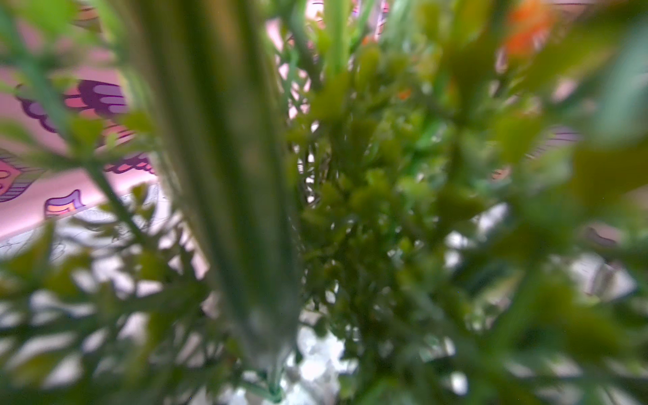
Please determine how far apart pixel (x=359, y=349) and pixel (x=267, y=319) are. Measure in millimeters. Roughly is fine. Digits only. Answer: 36
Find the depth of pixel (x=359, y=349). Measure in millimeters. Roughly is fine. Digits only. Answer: 80
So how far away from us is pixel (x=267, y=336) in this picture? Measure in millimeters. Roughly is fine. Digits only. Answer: 77
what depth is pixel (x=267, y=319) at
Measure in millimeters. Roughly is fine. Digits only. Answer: 69
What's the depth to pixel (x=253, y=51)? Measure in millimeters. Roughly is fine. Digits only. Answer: 42
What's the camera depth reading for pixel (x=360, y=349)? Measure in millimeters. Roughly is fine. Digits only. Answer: 80
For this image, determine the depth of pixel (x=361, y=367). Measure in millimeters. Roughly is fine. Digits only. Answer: 78
